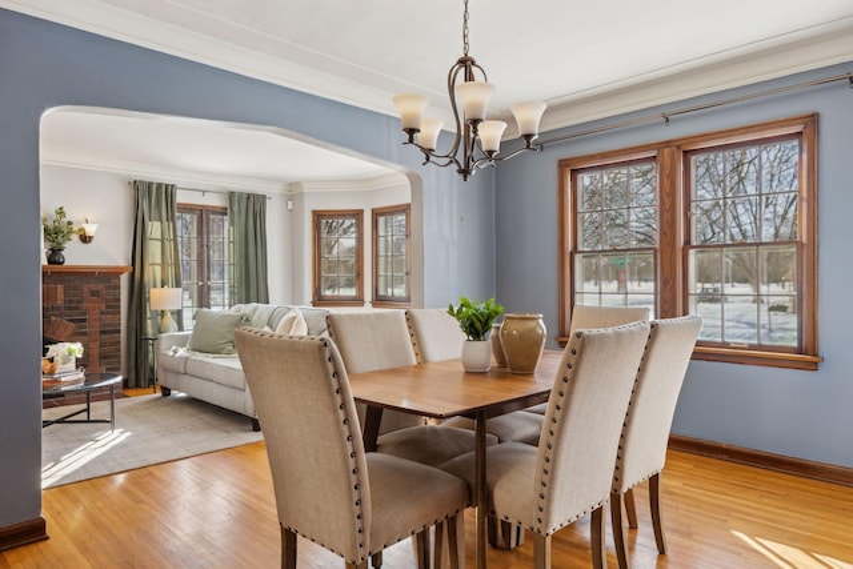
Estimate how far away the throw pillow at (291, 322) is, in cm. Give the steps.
Endpoints: (275, 328), (308, 328)
Actual span ≈ 27.3 cm
Span in the image = 308 - 275 = 33 px
Focal length ≈ 560 px
Distance from the camera = focal length × actual span / span in the image = 560 × 27.3 / 33 = 463.3 cm
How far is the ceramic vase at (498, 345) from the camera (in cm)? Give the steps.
Endpoints: (494, 324), (500, 368)
Actual span ≈ 21.6 cm
Span in the image = √((500 - 494)² + (368 - 324)²) = 44 px
Distance from the camera = focal length × actual span / span in the image = 560 × 21.6 / 44 = 274.9 cm
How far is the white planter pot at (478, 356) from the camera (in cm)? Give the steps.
Endpoints: (476, 340), (476, 372)
Actual span ≈ 14.6 cm
Span in the image = 372 - 340 = 32 px
Distance from the camera = focal length × actual span / span in the image = 560 × 14.6 / 32 = 255.5 cm
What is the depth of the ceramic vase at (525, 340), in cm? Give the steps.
Endpoints: (522, 313), (522, 374)
Actual span ≈ 27.0 cm
Span in the image = 374 - 313 = 61 px
Distance from the camera = focal length × actual span / span in the image = 560 × 27.0 / 61 = 247.9 cm
